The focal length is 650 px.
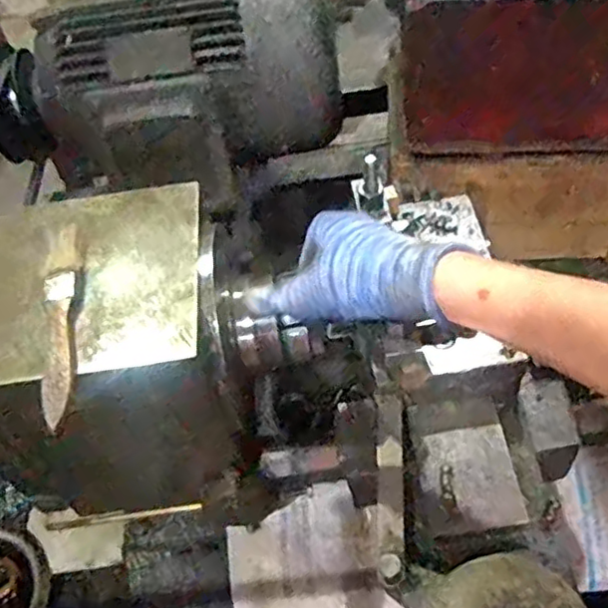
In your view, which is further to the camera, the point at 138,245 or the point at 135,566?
the point at 135,566

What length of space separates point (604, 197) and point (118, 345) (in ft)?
1.72

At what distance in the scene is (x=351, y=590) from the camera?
1.905ft

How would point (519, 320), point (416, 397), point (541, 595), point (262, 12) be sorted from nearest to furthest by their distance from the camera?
1. point (519, 320)
2. point (541, 595)
3. point (416, 397)
4. point (262, 12)

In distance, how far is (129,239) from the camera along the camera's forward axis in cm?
44.6

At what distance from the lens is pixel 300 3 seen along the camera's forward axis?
2.204 ft

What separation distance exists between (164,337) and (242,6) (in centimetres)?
41.3

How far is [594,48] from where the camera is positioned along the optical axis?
56.5 cm

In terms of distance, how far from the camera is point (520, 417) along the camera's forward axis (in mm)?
502

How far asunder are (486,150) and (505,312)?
359mm

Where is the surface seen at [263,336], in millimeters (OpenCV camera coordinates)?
(-28, 23, 456)

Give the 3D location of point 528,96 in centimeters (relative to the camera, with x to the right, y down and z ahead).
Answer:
(21.1, -19.5, 61.3)

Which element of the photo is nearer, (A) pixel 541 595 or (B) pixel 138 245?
(A) pixel 541 595

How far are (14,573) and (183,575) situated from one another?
148 millimetres

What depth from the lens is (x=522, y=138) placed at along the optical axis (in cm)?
64.4

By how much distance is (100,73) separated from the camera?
2.120 feet

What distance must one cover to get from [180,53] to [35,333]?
1.204 ft

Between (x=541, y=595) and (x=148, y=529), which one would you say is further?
(x=148, y=529)

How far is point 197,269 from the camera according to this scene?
1.409ft

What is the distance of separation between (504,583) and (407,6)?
45.8 centimetres

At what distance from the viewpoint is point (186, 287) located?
1.379ft

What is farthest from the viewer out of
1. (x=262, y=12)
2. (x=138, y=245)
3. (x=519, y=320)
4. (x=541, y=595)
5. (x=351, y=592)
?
(x=262, y=12)

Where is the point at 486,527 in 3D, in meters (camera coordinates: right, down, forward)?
(0.126, 0.154, 0.440)
